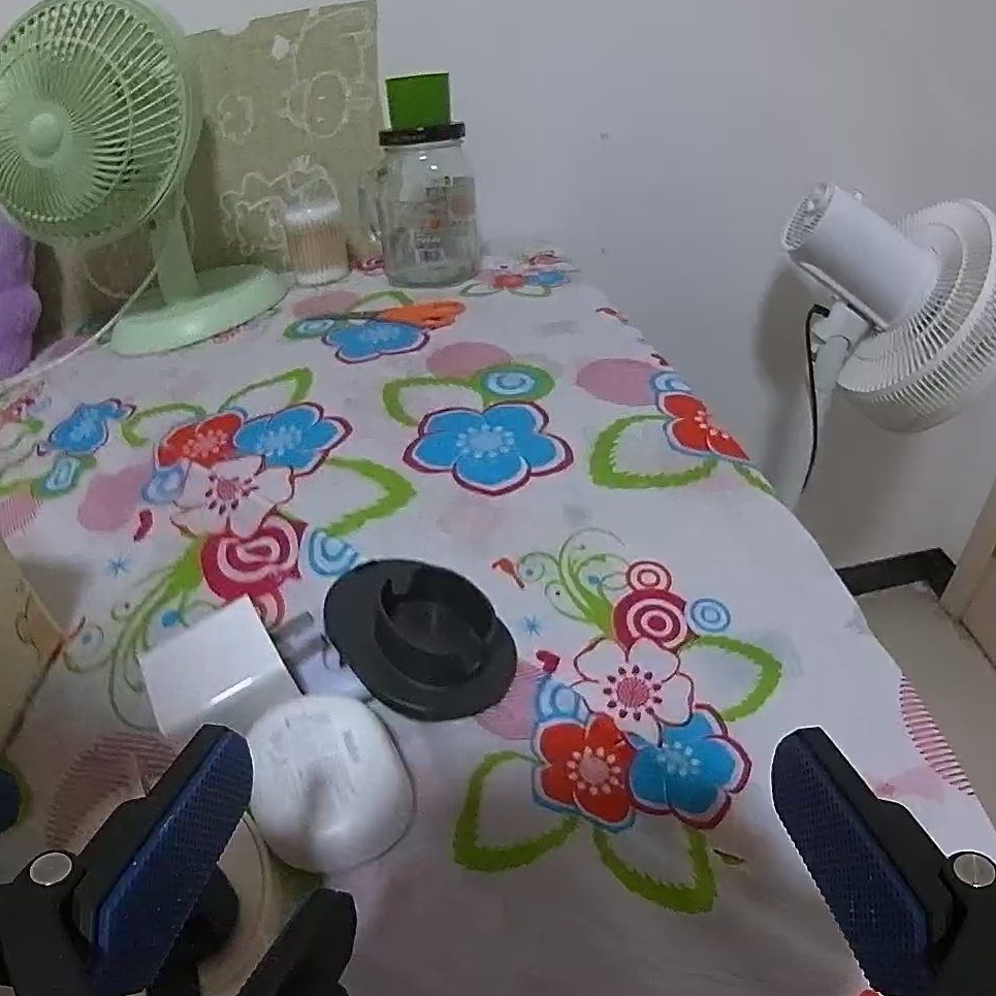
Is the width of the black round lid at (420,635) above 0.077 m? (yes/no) no
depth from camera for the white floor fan 0.502 m
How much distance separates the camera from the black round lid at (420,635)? 0.192 m
